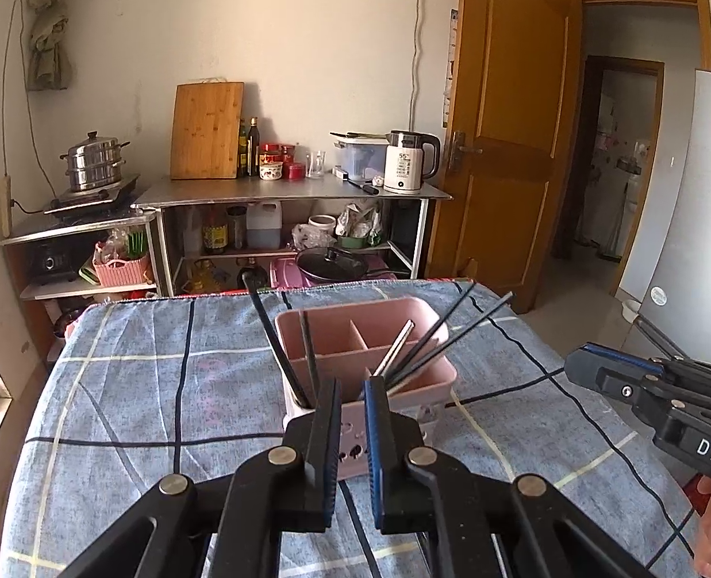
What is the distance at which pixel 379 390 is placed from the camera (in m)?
0.113

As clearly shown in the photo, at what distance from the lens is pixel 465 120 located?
133.6 centimetres

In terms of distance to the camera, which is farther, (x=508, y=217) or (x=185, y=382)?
(x=508, y=217)

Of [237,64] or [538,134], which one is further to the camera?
[538,134]

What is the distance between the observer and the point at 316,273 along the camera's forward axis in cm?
140.4

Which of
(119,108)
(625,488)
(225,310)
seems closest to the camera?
(625,488)

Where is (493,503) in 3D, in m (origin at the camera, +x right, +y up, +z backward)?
(0.032, -0.049, -0.066)

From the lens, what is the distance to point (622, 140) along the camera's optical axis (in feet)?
8.841

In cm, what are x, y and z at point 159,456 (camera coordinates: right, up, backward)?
(-20.5, -17.4, -29.8)

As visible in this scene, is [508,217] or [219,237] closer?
[219,237]

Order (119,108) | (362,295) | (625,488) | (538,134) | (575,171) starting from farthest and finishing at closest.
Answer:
1. (575,171)
2. (538,134)
3. (119,108)
4. (362,295)
5. (625,488)

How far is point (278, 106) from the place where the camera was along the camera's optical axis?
143.2 cm

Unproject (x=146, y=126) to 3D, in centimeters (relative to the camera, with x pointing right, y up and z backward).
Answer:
(-94.7, 74.2, -127.5)

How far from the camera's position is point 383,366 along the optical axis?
0.892ft

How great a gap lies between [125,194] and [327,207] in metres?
0.954

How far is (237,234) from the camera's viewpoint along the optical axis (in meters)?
1.535

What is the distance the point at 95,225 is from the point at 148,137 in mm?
576

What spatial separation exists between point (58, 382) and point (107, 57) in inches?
60.74

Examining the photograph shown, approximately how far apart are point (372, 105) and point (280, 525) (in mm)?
1755

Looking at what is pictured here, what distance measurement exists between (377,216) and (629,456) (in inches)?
58.05

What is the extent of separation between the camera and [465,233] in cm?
161.2

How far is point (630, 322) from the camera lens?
2.020 m

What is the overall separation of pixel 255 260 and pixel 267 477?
1.627m
